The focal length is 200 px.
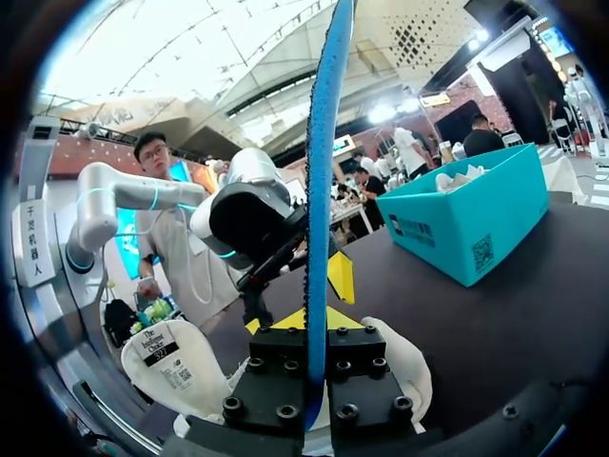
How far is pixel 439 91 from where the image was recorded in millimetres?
4150

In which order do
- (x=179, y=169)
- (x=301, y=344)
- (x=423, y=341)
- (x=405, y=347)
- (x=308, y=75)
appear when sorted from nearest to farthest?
(x=301, y=344) < (x=405, y=347) < (x=423, y=341) < (x=179, y=169) < (x=308, y=75)

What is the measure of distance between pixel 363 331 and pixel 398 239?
462 mm

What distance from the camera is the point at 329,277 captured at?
6.29 inches

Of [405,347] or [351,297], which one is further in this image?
[351,297]

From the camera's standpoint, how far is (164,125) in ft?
10.75

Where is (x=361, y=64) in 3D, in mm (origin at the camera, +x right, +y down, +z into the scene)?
(1295, -5168, 4357)

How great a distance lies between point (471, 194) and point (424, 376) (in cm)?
21.8

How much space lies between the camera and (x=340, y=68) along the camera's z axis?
5.0 centimetres

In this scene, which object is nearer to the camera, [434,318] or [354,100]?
[434,318]

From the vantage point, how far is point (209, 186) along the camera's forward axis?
4.46m

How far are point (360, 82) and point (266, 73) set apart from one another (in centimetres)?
286.1

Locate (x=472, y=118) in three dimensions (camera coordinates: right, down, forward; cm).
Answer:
(442.9, -333.2, 374.5)

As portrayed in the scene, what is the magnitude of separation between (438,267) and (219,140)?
6.68 meters

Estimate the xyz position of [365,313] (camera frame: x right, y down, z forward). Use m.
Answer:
(0.079, 0.133, 0.311)

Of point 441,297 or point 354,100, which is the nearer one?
point 441,297

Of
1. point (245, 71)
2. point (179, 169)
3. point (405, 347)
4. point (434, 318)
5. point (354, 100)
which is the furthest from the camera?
point (354, 100)

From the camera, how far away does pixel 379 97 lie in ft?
18.22

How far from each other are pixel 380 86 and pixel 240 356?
7.11 m

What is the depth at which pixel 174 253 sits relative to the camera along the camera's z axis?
71.3 cm

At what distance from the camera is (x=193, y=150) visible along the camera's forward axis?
492.1 centimetres

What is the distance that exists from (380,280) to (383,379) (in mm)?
360

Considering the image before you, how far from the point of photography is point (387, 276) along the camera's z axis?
0.40 metres
